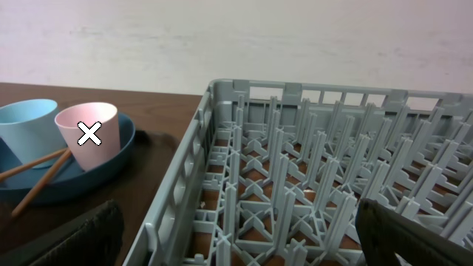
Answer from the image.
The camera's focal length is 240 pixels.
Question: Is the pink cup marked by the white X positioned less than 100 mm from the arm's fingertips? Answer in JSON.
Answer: {"value": false}

